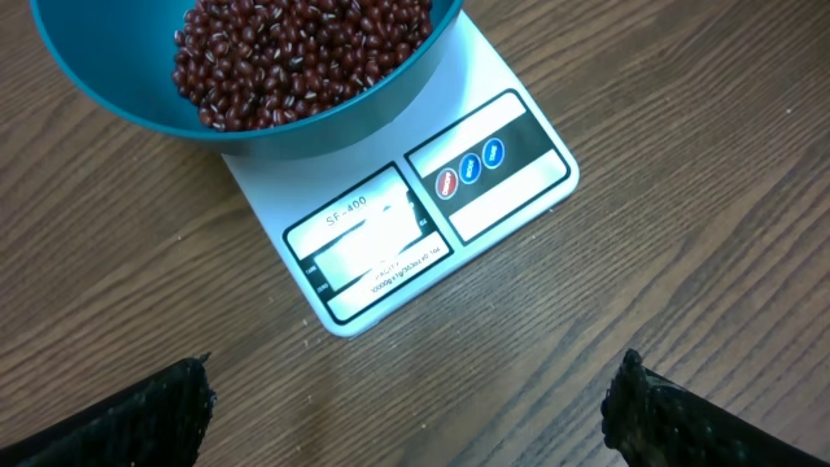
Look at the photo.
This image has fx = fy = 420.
The sideways correction needed to align the end effector with the bowl at 108,36 is 12.9 cm to the left.
The up/down offset of the bowl at 108,36 from the tool axis, in the gripper frame, is 7.0 cm up.
For the fingers to line up with the scale at 381,213, the hand should shift 1.7 cm to the left.
To be level with the scale at 381,213, the gripper must still advance 12.4 cm.
The camera sees the bowl at 108,36 at a depth of 17.4 cm.
